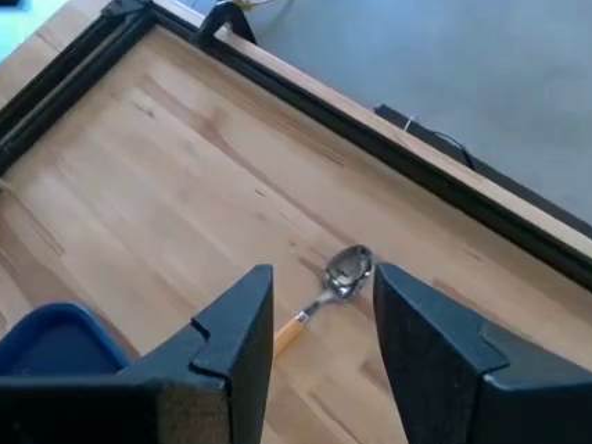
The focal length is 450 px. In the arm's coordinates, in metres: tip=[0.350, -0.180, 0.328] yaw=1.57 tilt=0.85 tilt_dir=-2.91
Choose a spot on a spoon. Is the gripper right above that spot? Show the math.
Spoon: pixel (330, 287)
Going straight down, the gripper lands at: (392, 386)
Gap right in the image ≈ -0.052 m
Gap up in the image ≈ 0.092 m
Image right, in the arm's axes = (cos(yaw), sin(yaw)) = (cos(1.57), sin(1.57)) = (0.001, 1.000)
Image up, in the arm's axes = (-sin(yaw), cos(yaw)) = (-1.000, 0.001)
Move = gap right · image right + gap up · image up = -0.052 · (0.001, 1.000) + 0.092 · (-1.000, 0.001) = (-0.092, -0.052) m
Target = tip + move = (0.350, -0.180) + (-0.092, -0.052) = (0.258, -0.232) m
Length of the move = √((-0.092)² + (-0.052)²) = 0.106 m
Lined up (within 0.02 m)? 0.106 ≥ 0.02, so no
